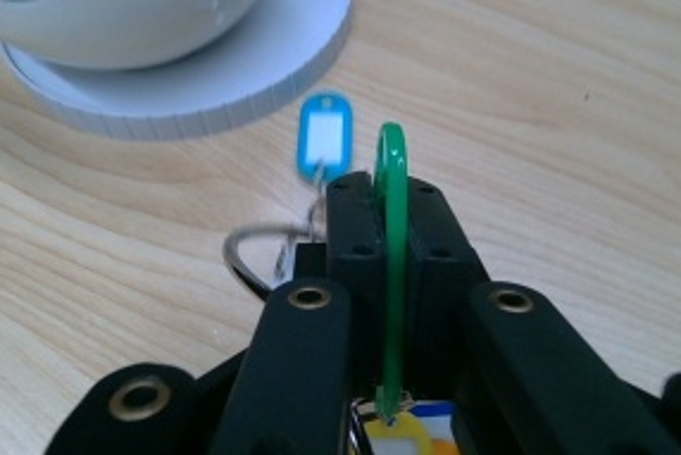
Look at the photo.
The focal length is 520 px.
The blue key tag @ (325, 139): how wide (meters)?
~0.021 m

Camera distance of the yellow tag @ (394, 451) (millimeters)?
~157 mm

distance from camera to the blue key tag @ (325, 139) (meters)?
~0.204 m

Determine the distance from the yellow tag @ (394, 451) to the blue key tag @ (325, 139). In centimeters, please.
~11.3 cm

